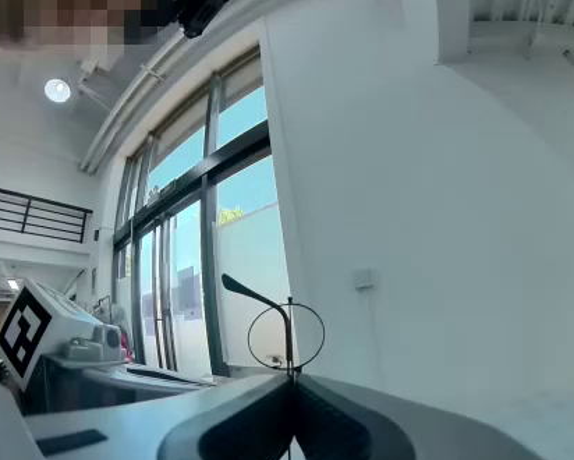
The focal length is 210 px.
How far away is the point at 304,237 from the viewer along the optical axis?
1.09 m

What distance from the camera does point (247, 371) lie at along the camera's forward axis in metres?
1.46

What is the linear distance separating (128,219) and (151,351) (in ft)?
7.46

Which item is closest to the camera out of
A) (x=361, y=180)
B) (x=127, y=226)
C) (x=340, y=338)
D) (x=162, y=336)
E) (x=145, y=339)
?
(x=340, y=338)

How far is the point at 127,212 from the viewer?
11.034 feet

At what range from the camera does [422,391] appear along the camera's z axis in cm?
60.4

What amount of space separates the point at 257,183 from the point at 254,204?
0.20m

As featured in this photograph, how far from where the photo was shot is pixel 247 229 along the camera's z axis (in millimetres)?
1759

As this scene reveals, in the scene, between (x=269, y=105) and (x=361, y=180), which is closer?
(x=361, y=180)

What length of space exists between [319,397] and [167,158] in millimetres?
3652

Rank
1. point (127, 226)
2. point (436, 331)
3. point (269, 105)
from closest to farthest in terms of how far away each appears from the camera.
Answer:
point (436, 331) → point (269, 105) → point (127, 226)

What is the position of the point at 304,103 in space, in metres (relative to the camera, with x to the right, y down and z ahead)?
(0.111, -0.877, 1.386)

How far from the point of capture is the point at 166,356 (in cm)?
190.5

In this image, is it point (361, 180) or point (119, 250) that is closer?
point (361, 180)

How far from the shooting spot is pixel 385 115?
106.2 centimetres

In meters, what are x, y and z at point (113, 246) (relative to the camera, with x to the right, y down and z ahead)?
(-3.226, 0.168, 3.311)

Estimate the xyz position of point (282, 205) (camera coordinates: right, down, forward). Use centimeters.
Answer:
(-2.8, -14.1, 121.1)

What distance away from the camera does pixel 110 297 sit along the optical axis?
2939 mm

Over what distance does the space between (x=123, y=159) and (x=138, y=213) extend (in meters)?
2.20

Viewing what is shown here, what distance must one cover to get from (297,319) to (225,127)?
7.610 feet

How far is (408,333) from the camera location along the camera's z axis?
0.72 m

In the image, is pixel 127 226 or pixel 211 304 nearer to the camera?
pixel 211 304

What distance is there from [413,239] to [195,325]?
6.357 feet
